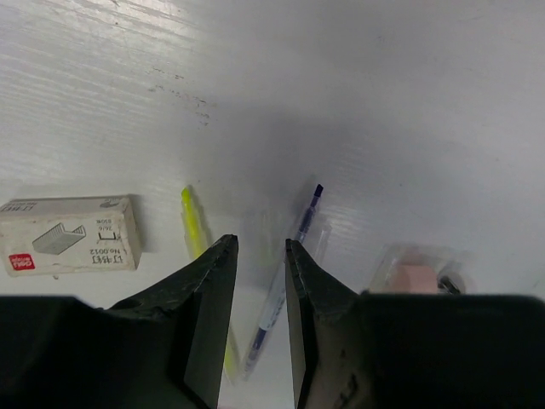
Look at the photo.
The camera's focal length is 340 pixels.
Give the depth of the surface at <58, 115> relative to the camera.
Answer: 12.9 centimetres
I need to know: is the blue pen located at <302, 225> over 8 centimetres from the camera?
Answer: Yes
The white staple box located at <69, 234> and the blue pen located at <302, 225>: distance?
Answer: 10.5 centimetres
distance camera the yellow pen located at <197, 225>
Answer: 16.0 centimetres
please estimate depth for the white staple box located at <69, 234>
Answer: 13.9 centimetres
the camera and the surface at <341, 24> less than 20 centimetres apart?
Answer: Yes
